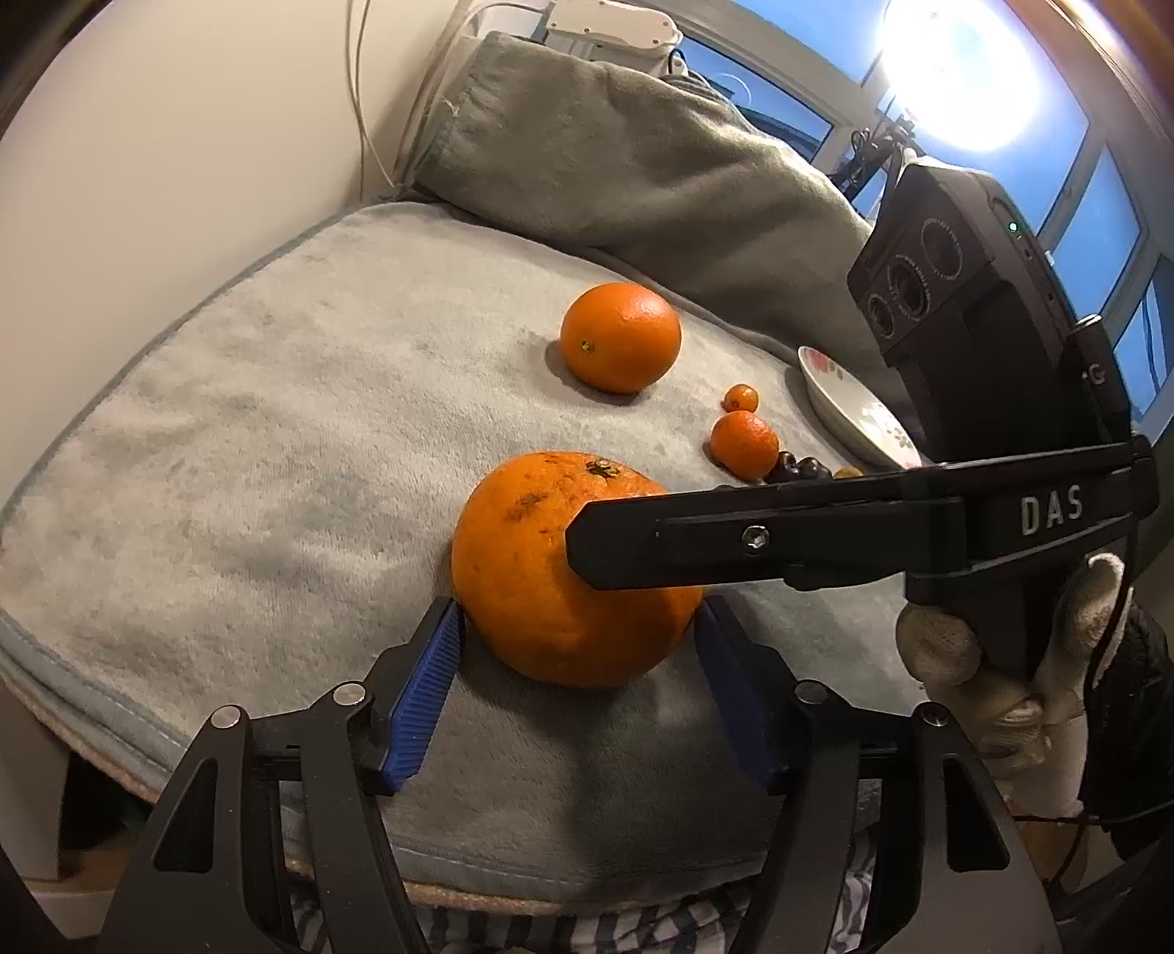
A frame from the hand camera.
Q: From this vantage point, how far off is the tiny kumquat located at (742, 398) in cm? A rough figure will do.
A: It's 29 cm away.
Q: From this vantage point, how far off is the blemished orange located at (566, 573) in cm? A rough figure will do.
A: It's 10 cm away.
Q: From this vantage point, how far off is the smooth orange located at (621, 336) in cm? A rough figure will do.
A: It's 22 cm away.
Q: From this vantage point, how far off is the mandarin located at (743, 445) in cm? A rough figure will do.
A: It's 23 cm away.
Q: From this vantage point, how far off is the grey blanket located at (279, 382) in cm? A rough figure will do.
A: It's 15 cm away.
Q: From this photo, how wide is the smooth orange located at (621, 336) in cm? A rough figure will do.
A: That'd be about 7 cm.
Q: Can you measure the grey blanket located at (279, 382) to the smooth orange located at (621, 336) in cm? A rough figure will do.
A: Roughly 16 cm in a straight line.
